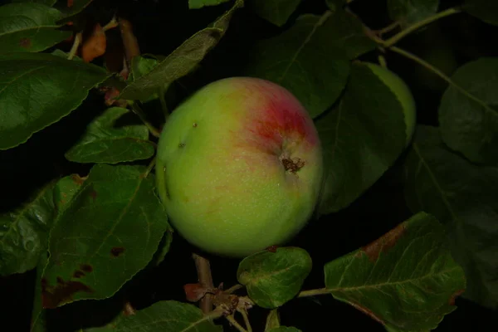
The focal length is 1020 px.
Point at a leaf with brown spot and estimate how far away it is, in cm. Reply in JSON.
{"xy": [104, 234], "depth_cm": 38.9}
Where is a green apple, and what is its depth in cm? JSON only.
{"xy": [239, 167], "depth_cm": 38.4}
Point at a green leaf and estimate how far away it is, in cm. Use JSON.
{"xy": [360, 138], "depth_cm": 48.1}
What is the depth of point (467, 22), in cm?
66.0
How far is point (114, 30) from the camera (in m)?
0.469
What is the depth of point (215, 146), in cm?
38.6
